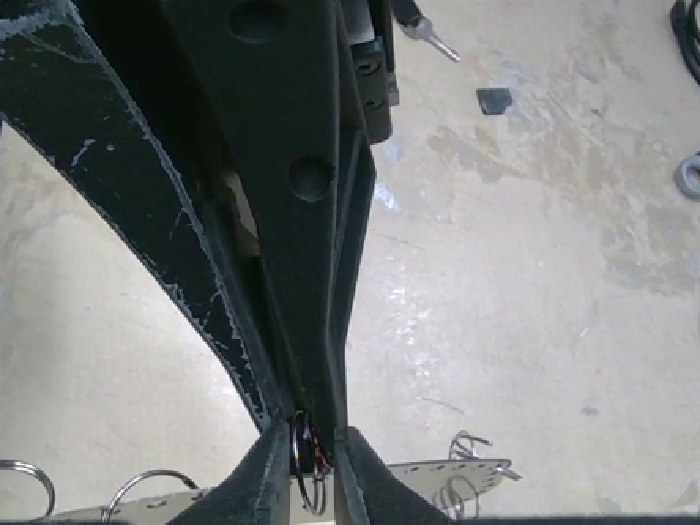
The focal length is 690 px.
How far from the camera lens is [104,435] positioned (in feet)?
1.20

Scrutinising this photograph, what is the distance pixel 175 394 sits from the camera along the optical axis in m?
0.38

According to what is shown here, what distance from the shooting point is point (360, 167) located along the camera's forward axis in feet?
0.58

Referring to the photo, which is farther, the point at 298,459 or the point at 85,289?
the point at 85,289

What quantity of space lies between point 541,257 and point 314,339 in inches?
14.40

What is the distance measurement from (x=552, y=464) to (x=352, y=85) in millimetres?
344

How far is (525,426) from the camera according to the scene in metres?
0.42

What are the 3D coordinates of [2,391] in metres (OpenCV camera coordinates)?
(-0.191, 0.071, 0.363)

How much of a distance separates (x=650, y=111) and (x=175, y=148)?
0.53m

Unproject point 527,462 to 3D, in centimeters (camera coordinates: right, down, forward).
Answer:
(10.7, 12.2, 41.4)

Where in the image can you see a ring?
(311, 465)

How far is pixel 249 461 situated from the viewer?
113 mm

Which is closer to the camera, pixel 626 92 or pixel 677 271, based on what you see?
pixel 677 271

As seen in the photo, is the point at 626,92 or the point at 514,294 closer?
the point at 514,294

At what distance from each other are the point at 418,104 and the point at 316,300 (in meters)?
0.40

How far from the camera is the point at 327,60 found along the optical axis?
9.9cm

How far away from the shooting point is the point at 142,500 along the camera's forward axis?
343 millimetres

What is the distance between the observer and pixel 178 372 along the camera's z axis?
1.277ft
